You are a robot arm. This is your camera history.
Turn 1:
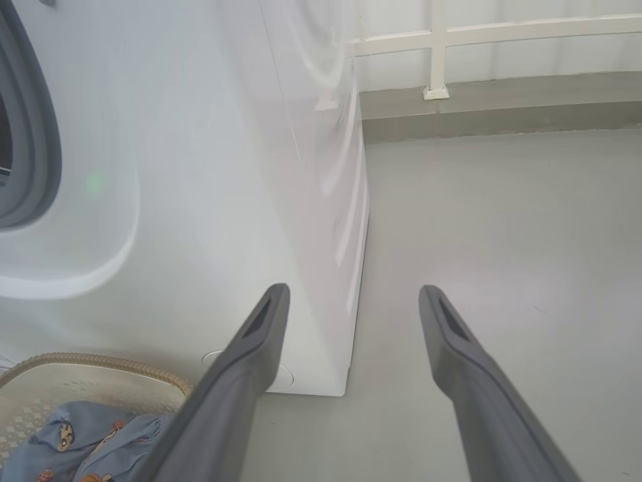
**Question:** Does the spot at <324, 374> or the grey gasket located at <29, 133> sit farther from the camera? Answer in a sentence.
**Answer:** Of the spot at <324, 374> and the grey gasket located at <29, 133>, the one sitting further away is the spot at <324, 374>.

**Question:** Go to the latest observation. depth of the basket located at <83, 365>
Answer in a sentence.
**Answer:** The basket located at <83, 365> lies at roughly 0.377 metres from the camera.

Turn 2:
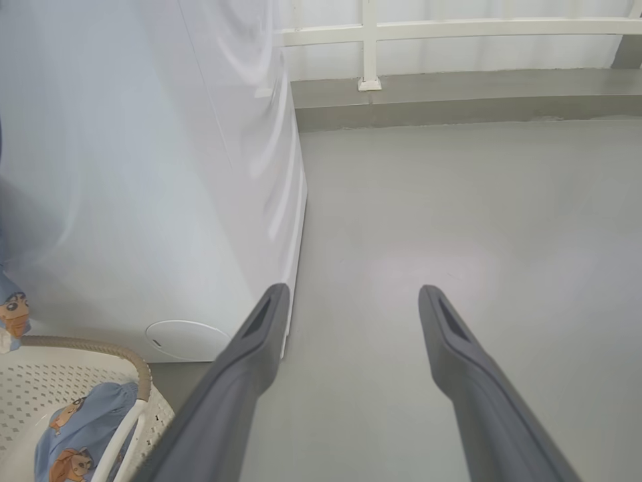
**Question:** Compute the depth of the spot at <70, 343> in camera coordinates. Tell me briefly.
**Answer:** The depth at the spot at <70, 343> is 0.377 metres.

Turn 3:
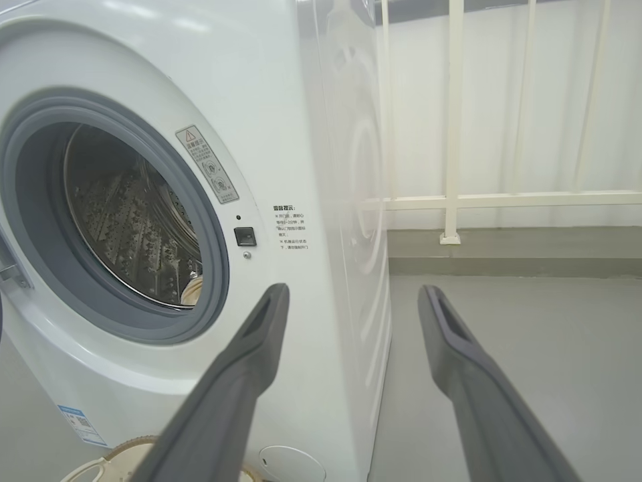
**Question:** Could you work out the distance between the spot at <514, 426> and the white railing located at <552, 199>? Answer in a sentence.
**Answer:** The straight-line distance between the spot at <514, 426> and the white railing located at <552, 199> is 1.239 metres.

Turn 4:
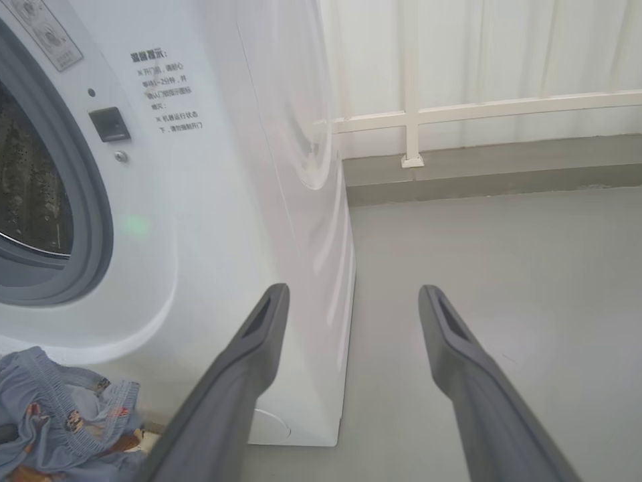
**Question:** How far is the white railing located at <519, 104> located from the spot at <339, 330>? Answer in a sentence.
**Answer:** distance from the white railing located at <519, 104> to the spot at <339, 330> is roughly 0.923 metres

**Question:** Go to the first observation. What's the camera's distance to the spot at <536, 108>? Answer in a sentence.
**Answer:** Along the camera's viewing axis, the spot at <536, 108> is 0.841 metres out.

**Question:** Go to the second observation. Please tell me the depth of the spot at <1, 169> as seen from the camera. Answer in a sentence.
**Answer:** The range from the camera to the spot at <1, 169> is 0.286 metres.

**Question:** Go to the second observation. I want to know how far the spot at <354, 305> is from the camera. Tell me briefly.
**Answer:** The depth at the spot at <354, 305> is 0.543 metres.

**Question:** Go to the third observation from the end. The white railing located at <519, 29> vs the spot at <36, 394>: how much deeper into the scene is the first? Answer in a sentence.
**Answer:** The distance from the camera to the white railing located at <519, 29> exceeds that to the spot at <36, 394> by 0.497 metres.

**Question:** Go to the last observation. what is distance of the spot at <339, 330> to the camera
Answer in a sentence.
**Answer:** Measured from the camera, the spot at <339, 330> is 0.511 metres away.

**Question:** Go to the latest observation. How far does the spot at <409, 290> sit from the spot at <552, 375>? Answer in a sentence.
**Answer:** The straight-line distance between the spot at <552, 375> and the spot at <409, 290> is 0.311 metres.

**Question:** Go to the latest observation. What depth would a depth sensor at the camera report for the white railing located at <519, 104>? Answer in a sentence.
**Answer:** The image puts the white railing located at <519, 104> at a depth of 0.973 metres.

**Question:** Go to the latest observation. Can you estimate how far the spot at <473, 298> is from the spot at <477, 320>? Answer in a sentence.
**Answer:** Measured point to point, the spot at <477, 320> and the spot at <473, 298> are 0.068 metres apart.

